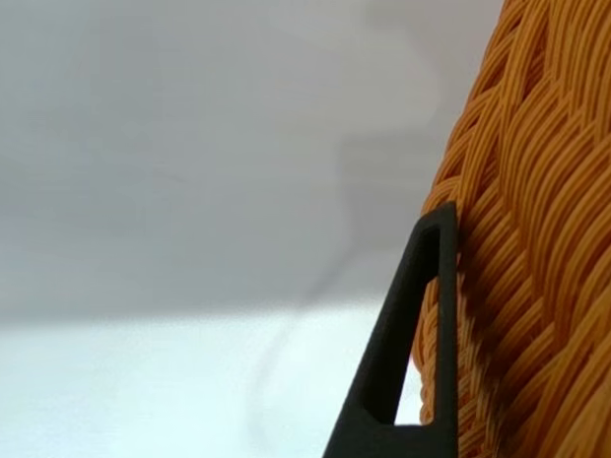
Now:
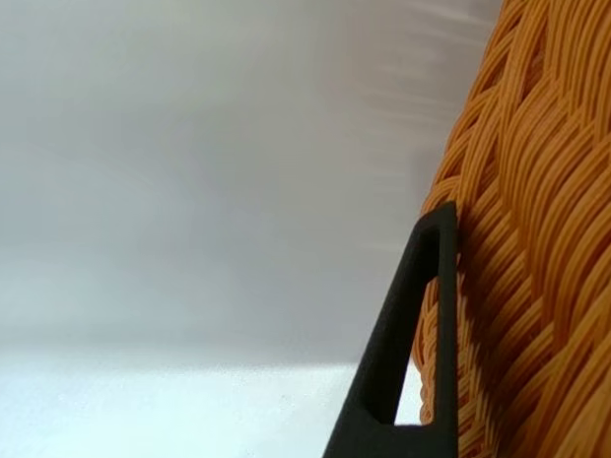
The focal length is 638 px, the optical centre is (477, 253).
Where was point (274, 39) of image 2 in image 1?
[383, 54]
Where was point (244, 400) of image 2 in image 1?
[323, 322]
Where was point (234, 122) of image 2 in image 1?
[352, 107]
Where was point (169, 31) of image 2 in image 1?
[329, 49]
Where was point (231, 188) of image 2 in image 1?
[343, 152]
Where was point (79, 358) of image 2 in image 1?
[229, 283]
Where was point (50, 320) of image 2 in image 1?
[220, 251]
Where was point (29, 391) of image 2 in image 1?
[192, 311]
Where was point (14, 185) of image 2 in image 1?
[224, 150]
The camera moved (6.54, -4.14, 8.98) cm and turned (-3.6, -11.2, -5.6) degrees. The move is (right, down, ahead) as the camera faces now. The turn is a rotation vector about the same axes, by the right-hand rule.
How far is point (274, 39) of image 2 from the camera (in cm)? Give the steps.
In image 1: (383, 54)
Lens distortion: small
Corrected for the turn = (383, 54) rotated by (3.6, 11.2, 5.6) degrees = (530, 8)
Disparity in x = 530 - 274 = 256 px
Pixels from centre = 530 - 477 = 53 px
Depth = (focal length × move right - pixels from centre × move ahead) / disparity = (638 × 6.54 - 53 × 8.98) / 256 = (4172.52 - 475.94) / 256 = 3696.58 / 256 = 14.4 cm
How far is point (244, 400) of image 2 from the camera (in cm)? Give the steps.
In image 1: (323, 322)
Lens distortion: small
Corrected for the turn = (323, 322) rotated by (3.6, 11.2, 5.6) degrees = (447, 271)
Disparity in x = 447 - 244 = 203 px
Pixels from centre = 447 - 477 = -30 px
Depth = (focal length × move right - pixels from centre × move ahead) / disparity = (638 × 6.54 - (-30) × 8.98) / 203 = (4172.52 - (-269.4)) / 203 = 4441.92 / 203 = 21.9 cm
